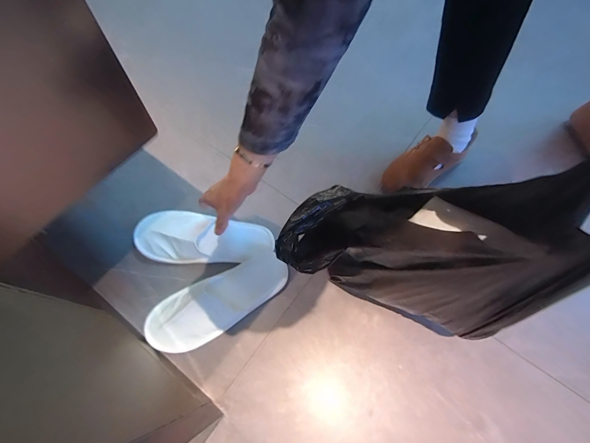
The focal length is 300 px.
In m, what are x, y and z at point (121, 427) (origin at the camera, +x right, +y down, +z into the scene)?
(-0.275, 0.327, 0.482)

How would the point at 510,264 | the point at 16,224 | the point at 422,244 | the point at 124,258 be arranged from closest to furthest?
the point at 510,264 < the point at 422,244 < the point at 16,224 < the point at 124,258

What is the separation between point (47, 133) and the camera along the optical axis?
534 millimetres

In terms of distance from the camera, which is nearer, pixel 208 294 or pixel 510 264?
pixel 510 264

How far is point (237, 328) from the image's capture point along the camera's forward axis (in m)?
0.57

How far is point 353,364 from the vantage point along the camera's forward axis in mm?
570

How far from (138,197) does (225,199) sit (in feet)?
1.02

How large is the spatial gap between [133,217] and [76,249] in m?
0.12

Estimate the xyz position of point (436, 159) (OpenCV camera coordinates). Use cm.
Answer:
(31.0, -13.7, 66.6)

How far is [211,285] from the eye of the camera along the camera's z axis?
0.58 metres

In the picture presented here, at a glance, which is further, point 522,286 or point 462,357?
point 462,357

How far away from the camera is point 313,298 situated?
605mm

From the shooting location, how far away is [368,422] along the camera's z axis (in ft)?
1.74

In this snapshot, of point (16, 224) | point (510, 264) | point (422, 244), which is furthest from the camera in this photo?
point (16, 224)

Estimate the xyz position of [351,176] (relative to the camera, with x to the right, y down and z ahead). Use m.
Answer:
(0.141, -0.114, 0.762)

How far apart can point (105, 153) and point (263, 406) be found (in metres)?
0.56

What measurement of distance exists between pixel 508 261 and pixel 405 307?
9.15 inches

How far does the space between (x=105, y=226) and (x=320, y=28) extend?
574 millimetres

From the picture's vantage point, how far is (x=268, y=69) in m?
0.33

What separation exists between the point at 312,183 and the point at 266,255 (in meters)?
0.22

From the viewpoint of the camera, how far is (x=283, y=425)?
52.3 cm

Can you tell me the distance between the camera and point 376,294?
508mm

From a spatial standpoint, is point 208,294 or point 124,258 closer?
point 208,294
